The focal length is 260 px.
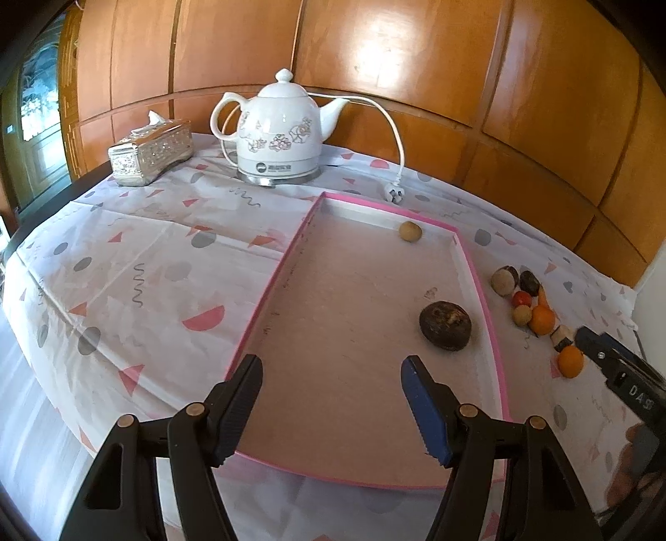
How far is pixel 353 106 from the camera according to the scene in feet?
1.36

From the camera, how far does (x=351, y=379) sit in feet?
0.57

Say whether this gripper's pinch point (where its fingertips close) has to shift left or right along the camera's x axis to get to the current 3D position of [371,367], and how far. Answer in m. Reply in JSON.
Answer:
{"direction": "right", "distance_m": 0.031}

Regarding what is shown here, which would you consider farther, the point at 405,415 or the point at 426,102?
the point at 426,102

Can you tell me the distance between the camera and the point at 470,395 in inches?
6.78

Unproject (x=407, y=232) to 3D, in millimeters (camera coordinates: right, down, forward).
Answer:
(93, -69, 296)

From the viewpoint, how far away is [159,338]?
17.0 centimetres

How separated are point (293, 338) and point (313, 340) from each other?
0.01m

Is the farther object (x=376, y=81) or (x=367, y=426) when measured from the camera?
(x=376, y=81)

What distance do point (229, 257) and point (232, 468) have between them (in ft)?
0.65

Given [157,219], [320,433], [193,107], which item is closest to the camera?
[320,433]

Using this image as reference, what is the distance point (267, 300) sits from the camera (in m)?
0.19

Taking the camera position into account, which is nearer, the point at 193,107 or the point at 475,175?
the point at 475,175

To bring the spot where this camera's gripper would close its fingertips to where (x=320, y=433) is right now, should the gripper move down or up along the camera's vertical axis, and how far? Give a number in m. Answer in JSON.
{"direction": "down", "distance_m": 0.056}

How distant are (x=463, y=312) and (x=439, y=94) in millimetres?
429

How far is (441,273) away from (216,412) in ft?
0.89

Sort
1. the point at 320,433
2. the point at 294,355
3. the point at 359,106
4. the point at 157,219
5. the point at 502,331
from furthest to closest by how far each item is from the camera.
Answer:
the point at 359,106, the point at 157,219, the point at 502,331, the point at 294,355, the point at 320,433

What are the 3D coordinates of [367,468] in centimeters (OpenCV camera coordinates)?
(2.2, 11.1, 13.0)

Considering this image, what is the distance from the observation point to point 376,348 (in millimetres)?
196

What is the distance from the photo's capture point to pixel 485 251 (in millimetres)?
344

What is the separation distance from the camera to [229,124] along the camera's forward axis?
46.9 cm

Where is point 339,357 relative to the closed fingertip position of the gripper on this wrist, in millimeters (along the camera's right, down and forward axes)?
(6, 16, 55)

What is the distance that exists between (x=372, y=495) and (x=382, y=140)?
548 mm

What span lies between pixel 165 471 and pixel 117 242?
0.29 meters

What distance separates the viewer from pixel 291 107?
0.31m

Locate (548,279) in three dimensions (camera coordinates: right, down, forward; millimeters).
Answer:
(394, -18, 339)

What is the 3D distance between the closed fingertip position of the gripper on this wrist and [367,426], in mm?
64
